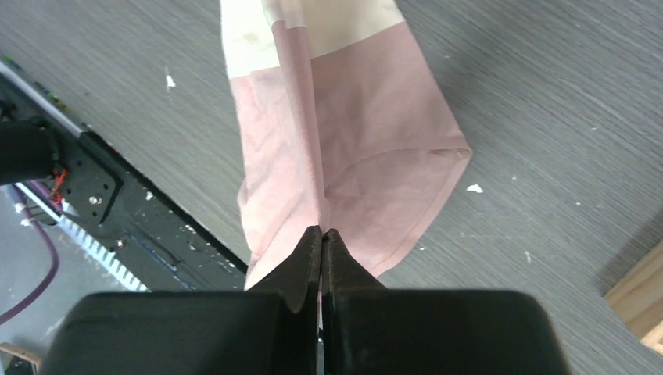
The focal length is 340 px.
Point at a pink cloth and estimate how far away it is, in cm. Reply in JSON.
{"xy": [355, 148], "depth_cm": 27.1}
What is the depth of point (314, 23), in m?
0.26
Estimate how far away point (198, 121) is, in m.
0.31
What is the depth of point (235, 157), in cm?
30.7
